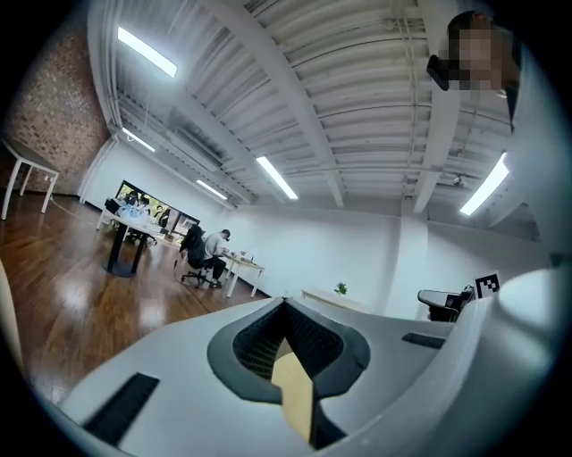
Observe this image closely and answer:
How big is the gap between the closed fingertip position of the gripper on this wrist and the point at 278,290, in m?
3.214

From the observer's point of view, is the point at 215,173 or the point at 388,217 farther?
the point at 215,173

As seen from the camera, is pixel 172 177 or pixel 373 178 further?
pixel 172 177

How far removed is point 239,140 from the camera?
92.54 inches

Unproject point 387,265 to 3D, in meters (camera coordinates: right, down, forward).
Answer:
(1.854, 0.660, 2.041)

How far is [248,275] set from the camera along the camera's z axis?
3631 millimetres

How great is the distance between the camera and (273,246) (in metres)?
3.522

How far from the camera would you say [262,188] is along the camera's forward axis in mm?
4071

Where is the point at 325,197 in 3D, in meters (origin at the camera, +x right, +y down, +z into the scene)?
(1.018, -0.762, 3.172)

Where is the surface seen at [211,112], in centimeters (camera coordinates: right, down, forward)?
(-126.6, -204.9, 175.6)

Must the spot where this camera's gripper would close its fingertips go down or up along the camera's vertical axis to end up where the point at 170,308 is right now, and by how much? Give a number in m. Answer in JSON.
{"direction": "down", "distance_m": 0.853}

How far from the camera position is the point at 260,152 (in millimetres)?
2519

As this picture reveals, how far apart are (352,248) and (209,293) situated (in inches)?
109.59

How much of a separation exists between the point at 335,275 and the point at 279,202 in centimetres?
257.7

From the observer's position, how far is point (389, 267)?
2.014 m

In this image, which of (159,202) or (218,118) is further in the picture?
(159,202)

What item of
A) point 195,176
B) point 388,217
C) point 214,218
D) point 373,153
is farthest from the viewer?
point 214,218

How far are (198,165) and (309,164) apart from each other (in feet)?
10.054

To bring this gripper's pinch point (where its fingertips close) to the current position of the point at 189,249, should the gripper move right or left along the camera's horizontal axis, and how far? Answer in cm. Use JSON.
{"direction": "left", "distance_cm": 153.6}

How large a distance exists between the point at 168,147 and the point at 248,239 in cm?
367.0

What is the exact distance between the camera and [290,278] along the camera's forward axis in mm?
2953

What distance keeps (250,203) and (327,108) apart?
383.6cm

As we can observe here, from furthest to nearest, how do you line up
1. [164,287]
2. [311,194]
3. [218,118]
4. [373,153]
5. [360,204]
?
[311,194]
[360,204]
[218,118]
[373,153]
[164,287]

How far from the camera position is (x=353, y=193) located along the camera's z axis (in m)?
2.701

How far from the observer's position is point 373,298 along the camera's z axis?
197.8 cm

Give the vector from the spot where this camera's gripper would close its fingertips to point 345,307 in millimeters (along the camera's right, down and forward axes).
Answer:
(733, 897, 1307)

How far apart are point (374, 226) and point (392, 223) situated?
0.374 meters
